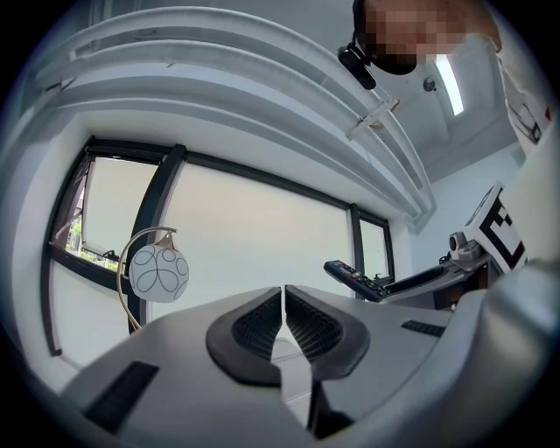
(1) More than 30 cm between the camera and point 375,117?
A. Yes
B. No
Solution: A
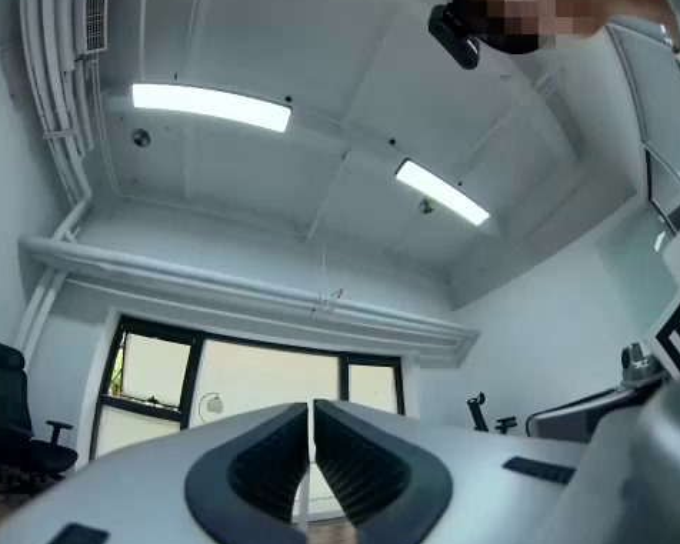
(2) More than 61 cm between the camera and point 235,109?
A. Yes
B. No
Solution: A
